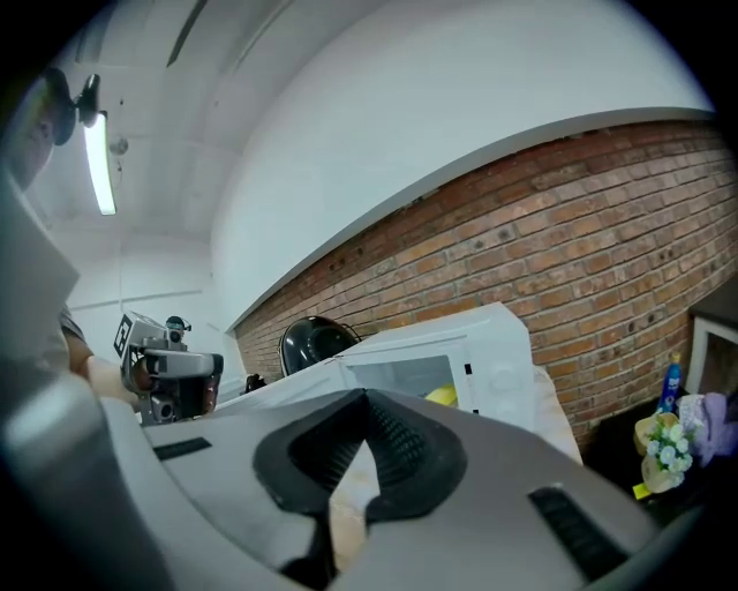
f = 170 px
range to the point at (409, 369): 61.5 centimeters
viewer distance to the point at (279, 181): 83.5 centimeters
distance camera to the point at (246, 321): 172.4 centimeters
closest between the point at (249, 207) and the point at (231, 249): The point at (249, 207)
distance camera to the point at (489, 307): 43.0 centimeters
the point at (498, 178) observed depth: 40.6 centimeters
